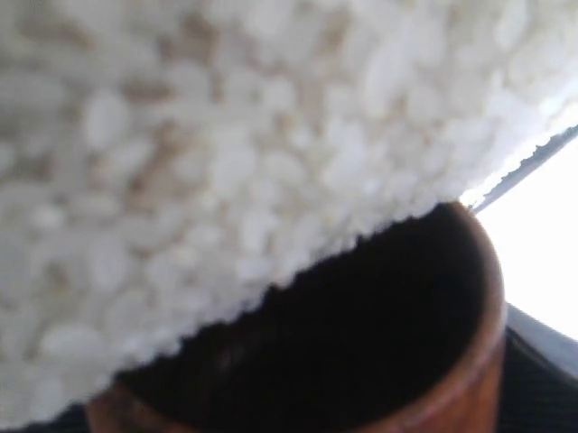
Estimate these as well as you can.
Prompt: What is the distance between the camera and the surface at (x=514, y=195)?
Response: The picture puts the surface at (x=514, y=195) at a depth of 36.1 cm.

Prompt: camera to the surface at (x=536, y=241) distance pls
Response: From the viewpoint of this photo, the surface at (x=536, y=241) is 35.2 cm away.

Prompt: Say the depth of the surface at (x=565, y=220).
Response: Seen from the camera, the surface at (x=565, y=220) lies at a depth of 33.7 cm.

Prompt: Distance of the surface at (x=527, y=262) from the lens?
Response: Relative to the camera, the surface at (x=527, y=262) sits at a depth of 35.8 cm.

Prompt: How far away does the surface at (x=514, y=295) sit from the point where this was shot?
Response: The camera's distance to the surface at (x=514, y=295) comes out to 36.7 cm.

